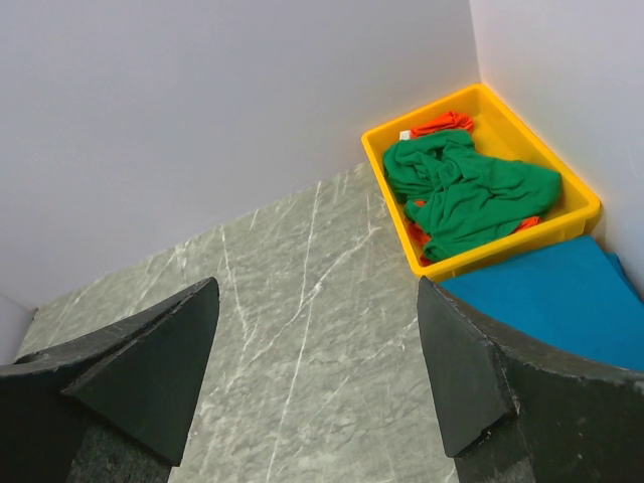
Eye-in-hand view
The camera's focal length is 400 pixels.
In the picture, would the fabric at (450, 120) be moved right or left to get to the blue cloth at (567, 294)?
right
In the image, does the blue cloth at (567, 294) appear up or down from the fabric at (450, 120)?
down
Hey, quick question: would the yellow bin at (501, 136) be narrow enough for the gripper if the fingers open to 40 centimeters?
yes
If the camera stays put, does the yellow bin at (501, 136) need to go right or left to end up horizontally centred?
left
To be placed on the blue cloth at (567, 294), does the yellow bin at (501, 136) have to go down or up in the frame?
down
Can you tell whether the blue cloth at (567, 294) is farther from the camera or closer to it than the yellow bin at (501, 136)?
closer
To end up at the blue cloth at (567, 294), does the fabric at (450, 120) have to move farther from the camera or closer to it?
closer
